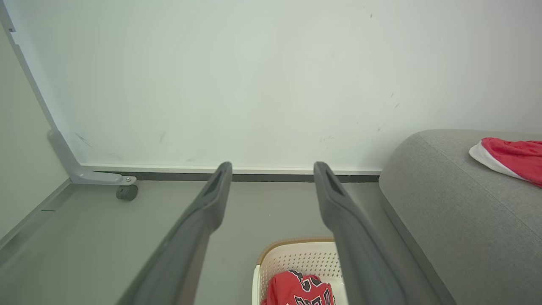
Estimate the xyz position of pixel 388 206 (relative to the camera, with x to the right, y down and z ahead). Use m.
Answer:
(0.374, 0.147, 0.654)

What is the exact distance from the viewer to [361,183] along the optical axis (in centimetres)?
86.0

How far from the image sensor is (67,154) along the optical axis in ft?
2.017

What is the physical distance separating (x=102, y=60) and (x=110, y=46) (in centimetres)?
5.0

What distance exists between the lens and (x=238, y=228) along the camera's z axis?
649 mm

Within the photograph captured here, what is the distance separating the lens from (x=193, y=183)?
782 mm

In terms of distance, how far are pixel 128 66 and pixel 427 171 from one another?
2.830 ft

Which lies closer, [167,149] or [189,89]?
[189,89]

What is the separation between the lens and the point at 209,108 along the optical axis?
638mm

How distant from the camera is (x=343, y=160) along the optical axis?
795 millimetres

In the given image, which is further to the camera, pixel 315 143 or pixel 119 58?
pixel 315 143

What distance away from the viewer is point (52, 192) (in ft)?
1.911

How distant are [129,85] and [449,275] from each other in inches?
37.90

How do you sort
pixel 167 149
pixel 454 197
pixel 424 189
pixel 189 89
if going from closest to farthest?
1. pixel 454 197
2. pixel 424 189
3. pixel 189 89
4. pixel 167 149

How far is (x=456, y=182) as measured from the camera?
45.6 cm

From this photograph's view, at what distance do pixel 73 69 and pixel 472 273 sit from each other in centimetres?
109.9

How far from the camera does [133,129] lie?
2.144ft

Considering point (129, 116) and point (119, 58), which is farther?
point (129, 116)

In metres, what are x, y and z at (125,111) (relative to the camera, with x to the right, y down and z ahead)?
(-0.462, -0.154, 0.620)

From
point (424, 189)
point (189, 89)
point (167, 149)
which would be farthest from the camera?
point (167, 149)

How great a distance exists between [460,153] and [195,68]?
731mm

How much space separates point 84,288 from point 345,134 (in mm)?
875

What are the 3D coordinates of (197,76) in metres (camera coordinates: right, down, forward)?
(-0.220, -0.244, 0.584)
